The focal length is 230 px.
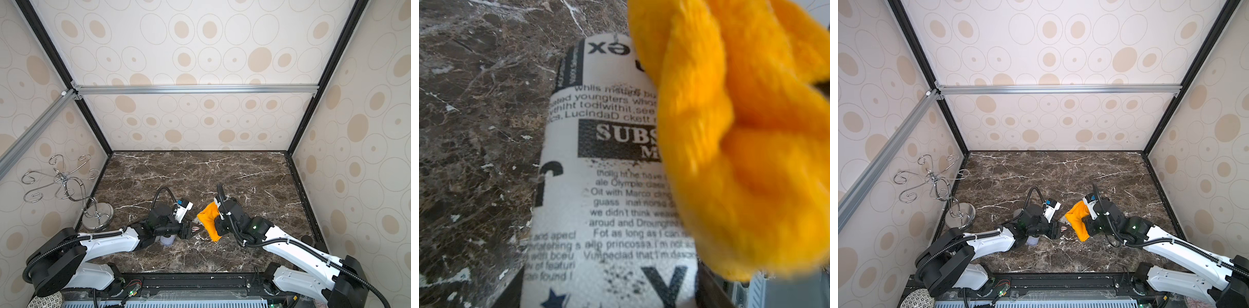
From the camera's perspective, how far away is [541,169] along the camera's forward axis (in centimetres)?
8.1

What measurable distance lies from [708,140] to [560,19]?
0.964ft

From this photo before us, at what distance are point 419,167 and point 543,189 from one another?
126 millimetres

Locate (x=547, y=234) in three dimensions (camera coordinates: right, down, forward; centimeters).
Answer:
(-2.5, 2.4, 7.2)

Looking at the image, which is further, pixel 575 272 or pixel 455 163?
pixel 455 163

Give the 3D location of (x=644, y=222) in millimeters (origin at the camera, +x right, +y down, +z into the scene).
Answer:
(6, 21, 76)

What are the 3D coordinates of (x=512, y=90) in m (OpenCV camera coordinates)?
(-0.106, -0.056, 0.207)

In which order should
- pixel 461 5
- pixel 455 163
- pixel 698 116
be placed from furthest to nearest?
1. pixel 461 5
2. pixel 455 163
3. pixel 698 116

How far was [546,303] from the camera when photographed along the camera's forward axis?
0.216 feet

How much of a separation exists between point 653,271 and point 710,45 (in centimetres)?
6.7

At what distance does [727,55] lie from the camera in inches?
2.90

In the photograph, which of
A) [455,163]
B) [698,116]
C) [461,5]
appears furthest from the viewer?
[461,5]

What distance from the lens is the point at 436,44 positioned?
175mm

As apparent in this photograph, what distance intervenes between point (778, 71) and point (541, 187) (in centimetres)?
8.0

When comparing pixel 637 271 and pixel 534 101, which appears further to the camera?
pixel 534 101

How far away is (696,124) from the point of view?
0.065 metres

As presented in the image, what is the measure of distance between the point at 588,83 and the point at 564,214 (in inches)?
1.80

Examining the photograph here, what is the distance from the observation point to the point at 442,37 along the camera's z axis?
0.590 feet

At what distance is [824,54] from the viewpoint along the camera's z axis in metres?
0.084

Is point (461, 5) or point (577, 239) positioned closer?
point (577, 239)

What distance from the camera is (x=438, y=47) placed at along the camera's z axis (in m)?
0.176

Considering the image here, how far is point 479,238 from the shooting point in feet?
0.501

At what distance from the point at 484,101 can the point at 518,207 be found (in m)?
0.089
